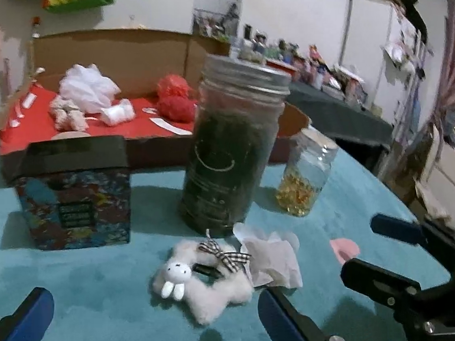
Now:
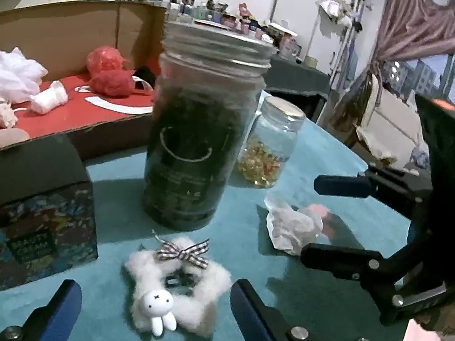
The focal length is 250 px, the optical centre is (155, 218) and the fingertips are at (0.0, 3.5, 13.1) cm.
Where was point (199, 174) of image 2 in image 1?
[224, 184]
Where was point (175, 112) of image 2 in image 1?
[208, 129]
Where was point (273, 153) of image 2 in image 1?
[306, 183]
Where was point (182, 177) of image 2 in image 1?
[210, 185]
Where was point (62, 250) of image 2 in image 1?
[99, 225]
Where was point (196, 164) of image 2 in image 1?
[221, 174]
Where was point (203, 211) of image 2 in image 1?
[227, 220]
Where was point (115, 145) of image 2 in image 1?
[167, 161]
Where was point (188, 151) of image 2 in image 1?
[215, 161]
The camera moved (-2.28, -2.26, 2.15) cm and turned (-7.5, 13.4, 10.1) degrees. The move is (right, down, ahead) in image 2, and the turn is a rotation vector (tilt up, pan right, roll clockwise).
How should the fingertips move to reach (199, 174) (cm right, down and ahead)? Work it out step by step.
Same point in image 1: (224, 184)
Lens distortion: small
With the camera's turn undone = (224, 184) rotated by (7.5, -13.4, -10.1) degrees = (155, 145)
Parallax in x = 155 - 199 = -44 px
Pixels from centre = 155 - 155 = 0 px
Depth = (focal length · move right - pixels from centre · move ahead) / parallax = (250 · (-2.28) - 0 · 2.15) / (-44) = (-570 - 0) / (-44) = -570 / (-44) = 13.0 cm
Right of the camera = (x - centre x) · depth / focal length = (199 - 155) · 13.0 / 250 = 2.3 cm
Down from the camera = (y - centre y) · depth / focal length = (174 - 218) · 13.0 / 250 = -2.3 cm
Offset = (right, down, depth) - fingertips = (2.3, -2.3, 13.0) - (0.0, 3.5, 13.1) = (2.3, -5.8, -0.1) cm
Would closing now pinch that exact spot? no
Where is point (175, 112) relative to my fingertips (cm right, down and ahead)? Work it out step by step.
Same point in image 1: (208, 129)
Lens distortion: small
With the camera's turn undone = (208, 129) rotated by (7.5, -13.4, -10.1) degrees = (130, 89)
Parallax in x = 130 - 175 = -45 px
Pixels from centre = 130 - 155 = -25 px
Depth = (focal length · move right - pixels from centre · move ahead) / parallax = (250 · (-2.28) - (-25) · 2.15) / (-45) = (-570 - (-53.75)) / (-45) = -516.25 / (-45) = 11.5 cm
Right of the camera ≈ 1.0 cm
Down from the camera ≈ -5.2 cm
Offset = (right, down, depth) - fingertips = (1.0, -5.2, 11.5) - (0.0, 3.5, 13.1) = (1.0, -8.7, -1.6) cm
Would closing now pinch that exact spot? no
